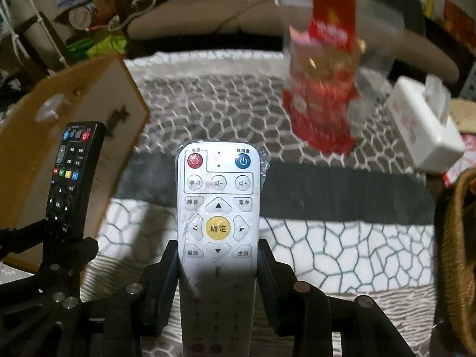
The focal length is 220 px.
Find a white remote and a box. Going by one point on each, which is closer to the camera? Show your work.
White remote: pixel (218, 175), depth: about 10.9 cm
Box: pixel (111, 98), depth: about 29.4 cm
Compare the depths: 10.9 < 29.4
Closer: white remote
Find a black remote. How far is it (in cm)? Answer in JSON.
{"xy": [82, 138], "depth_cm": 14.9}
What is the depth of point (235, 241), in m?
0.107
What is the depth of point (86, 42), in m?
1.123
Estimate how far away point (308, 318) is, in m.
0.060
